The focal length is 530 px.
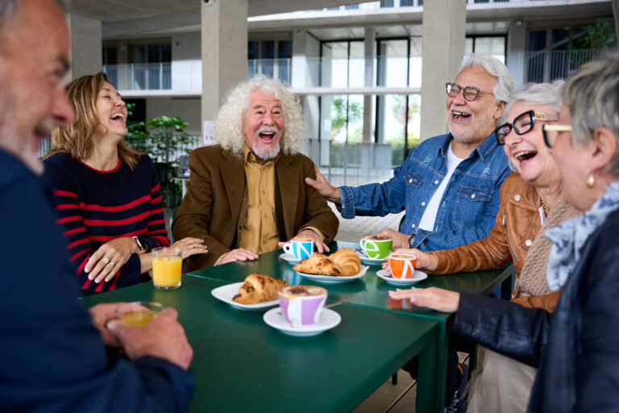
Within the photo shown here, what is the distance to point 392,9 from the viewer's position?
16391 mm

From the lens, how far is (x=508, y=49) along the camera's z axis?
16984 millimetres

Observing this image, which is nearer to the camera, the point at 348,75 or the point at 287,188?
the point at 287,188

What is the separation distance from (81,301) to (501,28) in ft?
60.2

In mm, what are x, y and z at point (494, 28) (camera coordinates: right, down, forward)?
(6000, -5765, 17328)

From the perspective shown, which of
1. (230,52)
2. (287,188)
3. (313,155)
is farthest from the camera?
(313,155)

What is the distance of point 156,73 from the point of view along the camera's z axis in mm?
19297

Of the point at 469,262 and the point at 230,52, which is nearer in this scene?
the point at 469,262

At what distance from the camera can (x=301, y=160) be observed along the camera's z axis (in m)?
2.84

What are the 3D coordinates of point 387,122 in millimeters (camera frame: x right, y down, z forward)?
(2864, -3102, 19672)

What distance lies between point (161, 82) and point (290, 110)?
17.4m

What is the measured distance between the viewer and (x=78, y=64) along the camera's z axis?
1013 cm

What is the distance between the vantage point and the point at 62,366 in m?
0.58

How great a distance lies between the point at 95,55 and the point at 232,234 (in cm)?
935

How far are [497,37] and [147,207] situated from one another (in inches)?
709

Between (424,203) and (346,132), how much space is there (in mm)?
17675

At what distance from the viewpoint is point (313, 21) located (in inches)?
685

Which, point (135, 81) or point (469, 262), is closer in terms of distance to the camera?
point (469, 262)

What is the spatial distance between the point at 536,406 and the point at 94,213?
1746mm

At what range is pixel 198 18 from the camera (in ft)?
40.0

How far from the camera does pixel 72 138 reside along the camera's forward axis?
2105mm

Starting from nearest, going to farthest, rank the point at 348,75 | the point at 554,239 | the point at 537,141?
the point at 554,239 < the point at 537,141 < the point at 348,75

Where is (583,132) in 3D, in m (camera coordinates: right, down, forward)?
(0.47, -0.13, 0.91)
